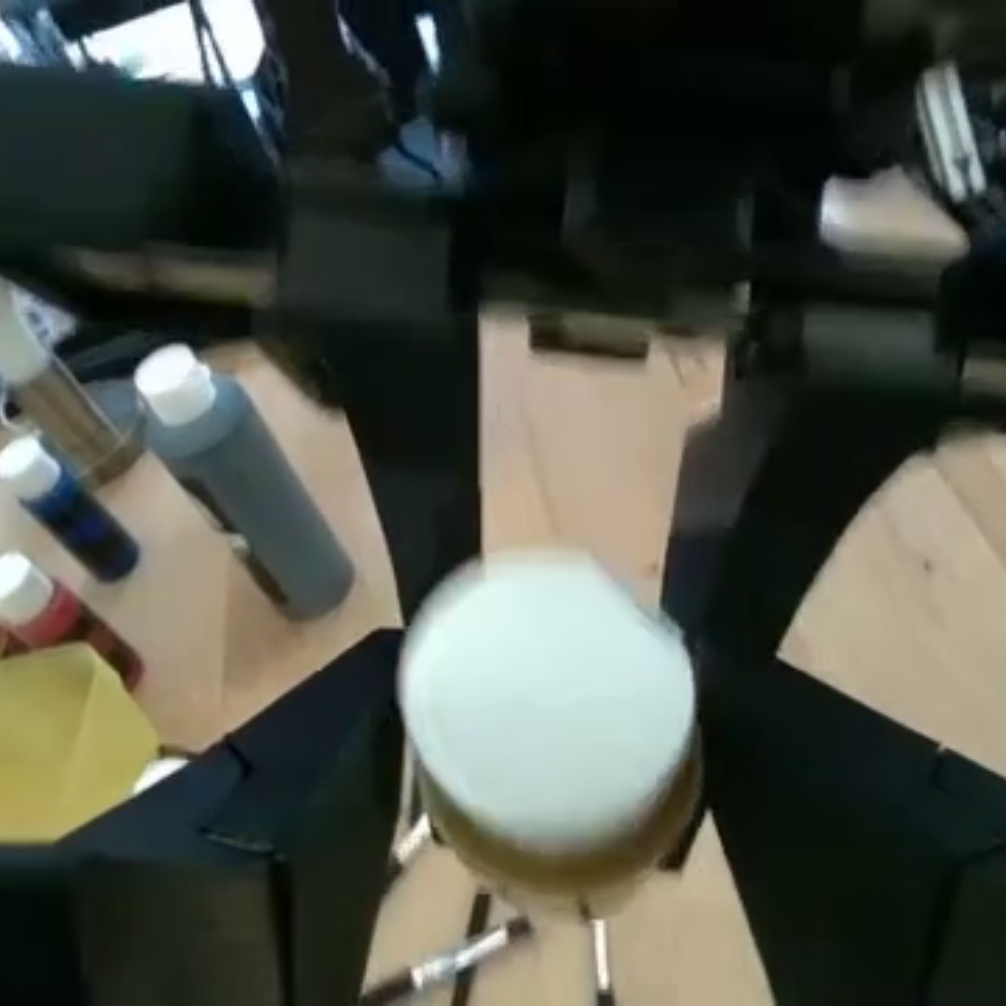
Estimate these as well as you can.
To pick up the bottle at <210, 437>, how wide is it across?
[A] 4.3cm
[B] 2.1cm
[A] 4.3cm
